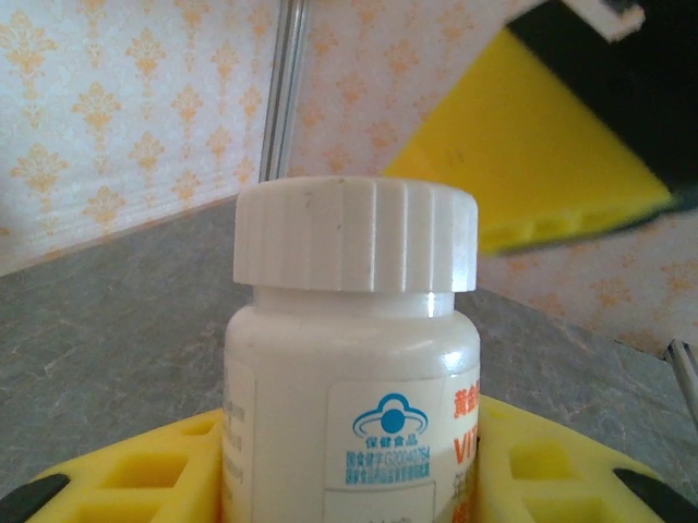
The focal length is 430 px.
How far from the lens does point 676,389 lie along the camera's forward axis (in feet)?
1.70

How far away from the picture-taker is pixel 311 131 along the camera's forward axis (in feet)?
2.59

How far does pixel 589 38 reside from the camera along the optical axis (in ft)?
0.34

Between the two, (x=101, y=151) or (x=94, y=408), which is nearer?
(x=94, y=408)

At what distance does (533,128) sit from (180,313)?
0.42m

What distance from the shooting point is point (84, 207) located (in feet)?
1.73

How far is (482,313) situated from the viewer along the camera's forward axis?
58.8 cm

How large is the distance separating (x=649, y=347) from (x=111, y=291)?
751 millimetres

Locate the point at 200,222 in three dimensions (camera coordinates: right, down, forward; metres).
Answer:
(-0.219, -0.061, 0.653)

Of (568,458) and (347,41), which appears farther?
(347,41)

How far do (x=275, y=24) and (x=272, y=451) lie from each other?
2.589 ft

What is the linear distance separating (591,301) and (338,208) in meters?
0.73

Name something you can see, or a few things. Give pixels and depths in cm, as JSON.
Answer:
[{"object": "label", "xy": [397, 437], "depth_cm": 5.5}, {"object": "bottle", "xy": [351, 360], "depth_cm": 5.4}]

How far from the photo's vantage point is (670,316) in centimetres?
62.6

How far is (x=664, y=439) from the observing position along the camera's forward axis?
1.424ft

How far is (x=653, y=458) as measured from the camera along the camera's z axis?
1.342ft

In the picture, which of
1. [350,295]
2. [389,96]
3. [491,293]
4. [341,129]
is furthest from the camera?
[341,129]

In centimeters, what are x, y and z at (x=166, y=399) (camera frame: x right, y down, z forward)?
(-14.7, 11.3, 35.3)
